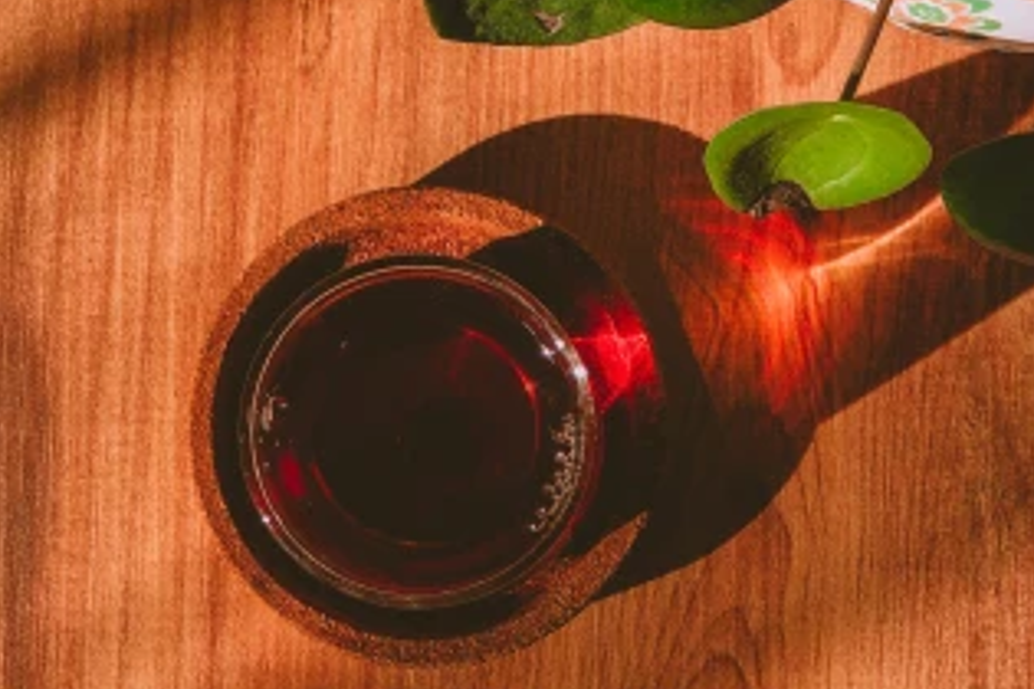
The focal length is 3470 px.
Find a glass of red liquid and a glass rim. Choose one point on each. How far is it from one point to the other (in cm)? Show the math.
Glass of red liquid: pixel (418, 434), depth ≈ 63.4 cm
Glass rim: pixel (556, 362), depth ≈ 61.6 cm
Offset across the image ≈ 3.0 cm
Depth offset = 63.4 - 61.6 = 1.8 cm
Straight-line distance = √(offset across the image² + depth offset²) = √(3.0² + 1.8²) = 3.5 cm
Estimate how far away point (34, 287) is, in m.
0.636
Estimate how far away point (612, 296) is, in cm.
62.2
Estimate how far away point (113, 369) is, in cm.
63.3
